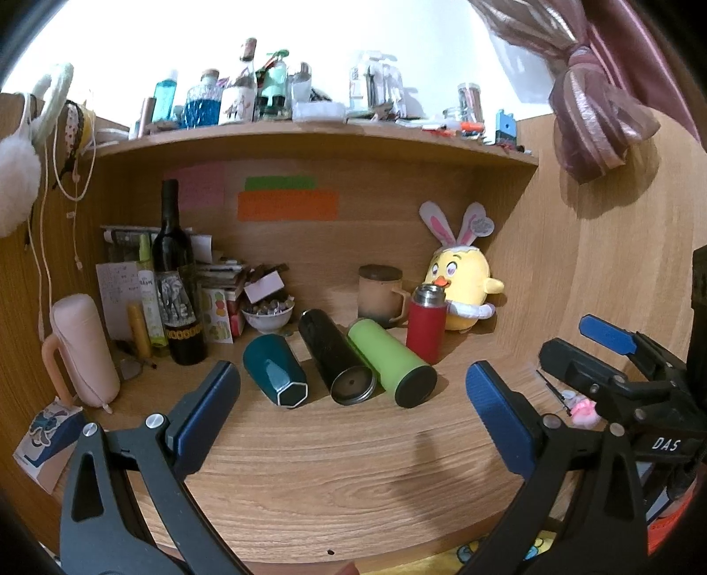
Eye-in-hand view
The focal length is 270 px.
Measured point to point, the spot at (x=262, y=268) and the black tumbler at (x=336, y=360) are two hundred fifty-six millimetres apart.
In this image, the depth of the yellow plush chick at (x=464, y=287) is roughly four hundred eighty-six millimetres.
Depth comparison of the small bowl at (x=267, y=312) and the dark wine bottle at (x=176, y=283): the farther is the small bowl.
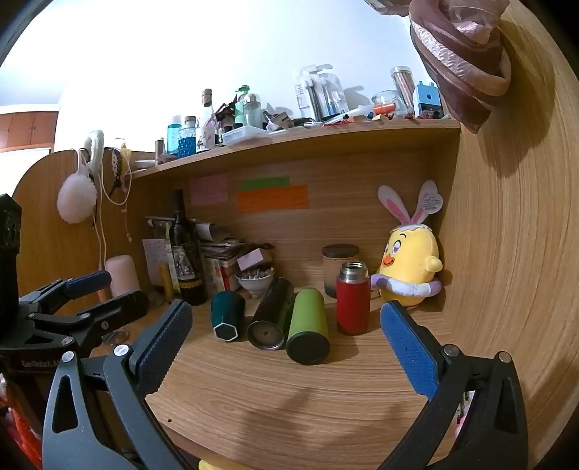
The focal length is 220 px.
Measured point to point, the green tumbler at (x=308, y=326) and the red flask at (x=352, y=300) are ninety-two millimetres apart.
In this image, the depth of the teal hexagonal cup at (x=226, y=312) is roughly three hundred eighty-four millimetres.
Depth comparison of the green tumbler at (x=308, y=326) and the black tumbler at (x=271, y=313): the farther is the black tumbler.
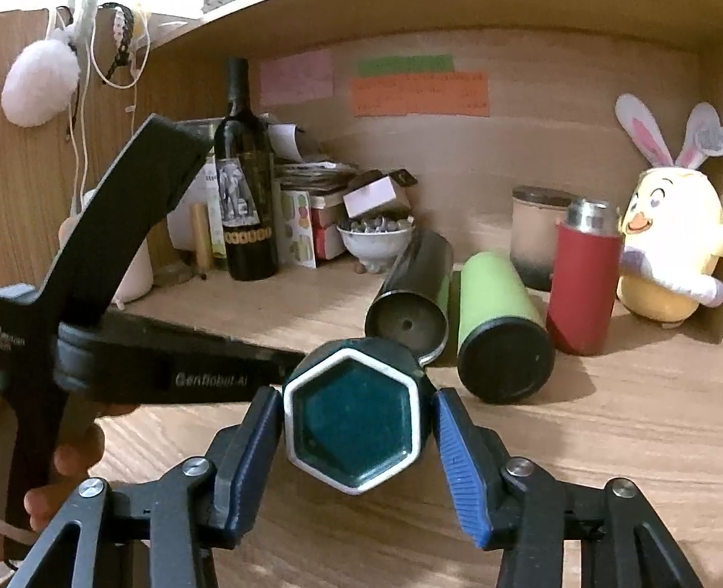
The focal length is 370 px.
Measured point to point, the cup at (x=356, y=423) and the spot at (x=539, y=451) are one hundred forty-two millimetres apart.
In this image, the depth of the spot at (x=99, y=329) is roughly ninety-three millimetres.
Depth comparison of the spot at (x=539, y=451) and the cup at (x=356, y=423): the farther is the spot at (x=539, y=451).
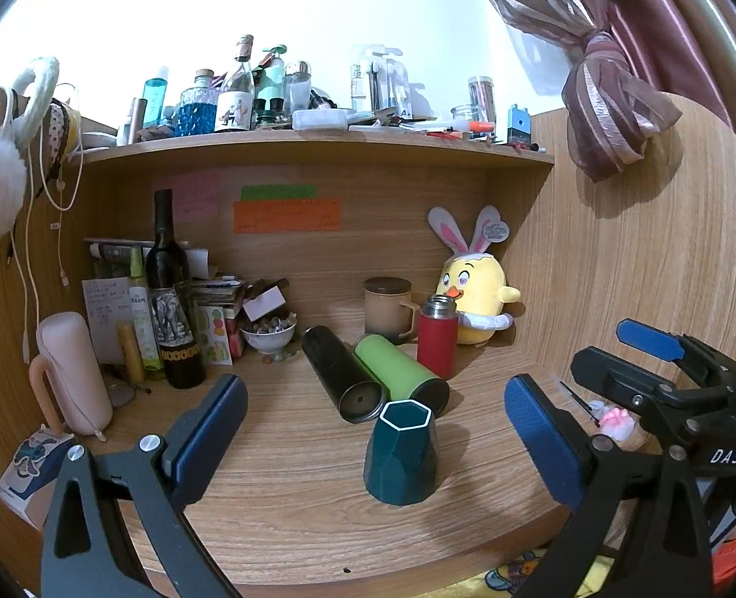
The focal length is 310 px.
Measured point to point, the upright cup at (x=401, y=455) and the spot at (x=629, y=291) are three hundred fifty-six millimetres apart.
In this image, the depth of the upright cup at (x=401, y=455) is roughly two hundred thirty-six millimetres.
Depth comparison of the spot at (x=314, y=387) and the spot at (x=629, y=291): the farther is the spot at (x=314, y=387).
